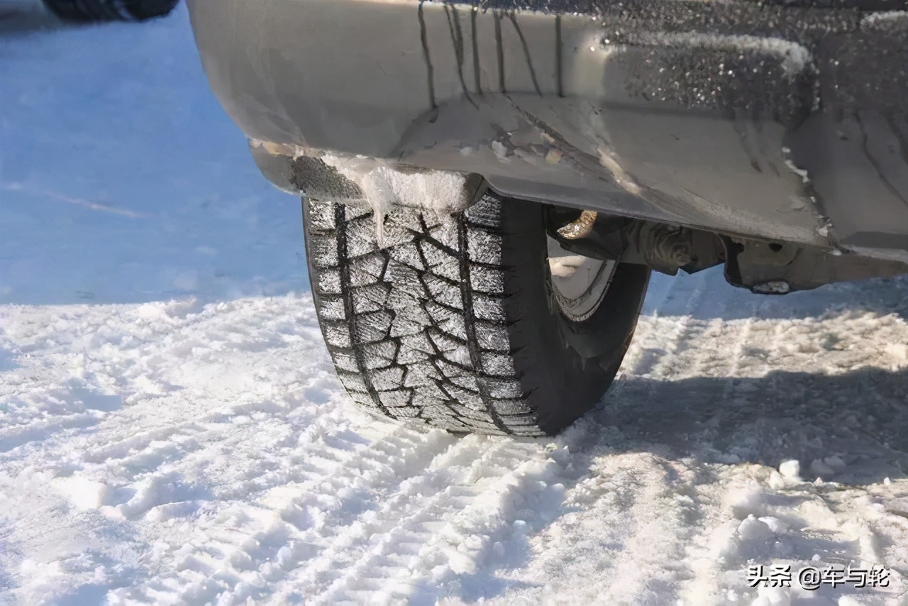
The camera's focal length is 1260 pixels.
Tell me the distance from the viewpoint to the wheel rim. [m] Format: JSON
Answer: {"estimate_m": 1.52}
